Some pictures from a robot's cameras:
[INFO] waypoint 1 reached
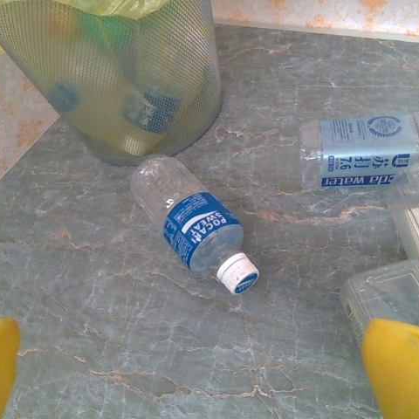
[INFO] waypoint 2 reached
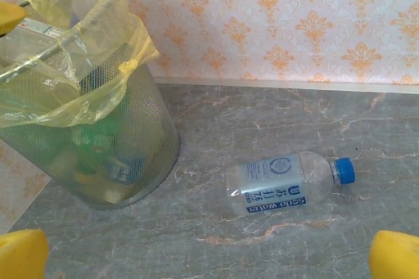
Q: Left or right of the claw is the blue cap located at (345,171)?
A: right
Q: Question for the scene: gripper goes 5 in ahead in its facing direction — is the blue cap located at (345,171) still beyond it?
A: yep
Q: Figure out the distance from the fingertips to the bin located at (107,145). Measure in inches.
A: approx. 14.7 in
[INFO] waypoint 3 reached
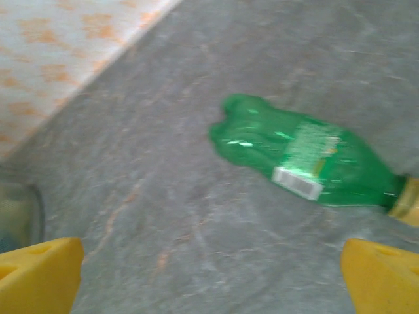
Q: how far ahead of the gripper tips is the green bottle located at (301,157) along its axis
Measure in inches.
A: approx. 3.4 in
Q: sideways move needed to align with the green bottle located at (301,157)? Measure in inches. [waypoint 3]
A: right by 2.4 in
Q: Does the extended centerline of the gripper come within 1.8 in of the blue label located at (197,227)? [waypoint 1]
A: nope
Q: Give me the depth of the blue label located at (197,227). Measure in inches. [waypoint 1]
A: approx. 11.5 in
